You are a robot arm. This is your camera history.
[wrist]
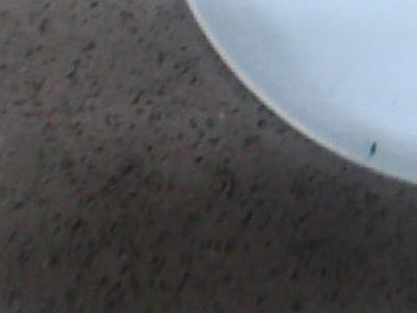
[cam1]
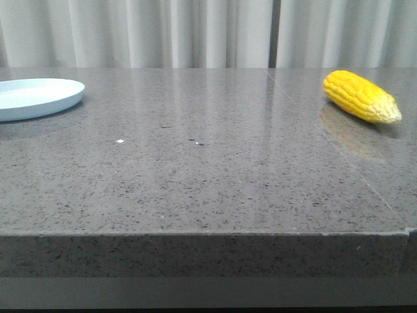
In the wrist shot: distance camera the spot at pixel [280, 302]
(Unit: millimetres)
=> It's about 216 millimeters away.
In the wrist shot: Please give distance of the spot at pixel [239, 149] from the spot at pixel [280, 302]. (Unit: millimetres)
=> Roughly 44 millimeters in a straight line.
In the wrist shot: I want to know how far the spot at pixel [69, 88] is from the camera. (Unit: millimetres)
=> Around 222 millimeters.
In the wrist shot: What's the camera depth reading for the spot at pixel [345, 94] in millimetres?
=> 225 millimeters.
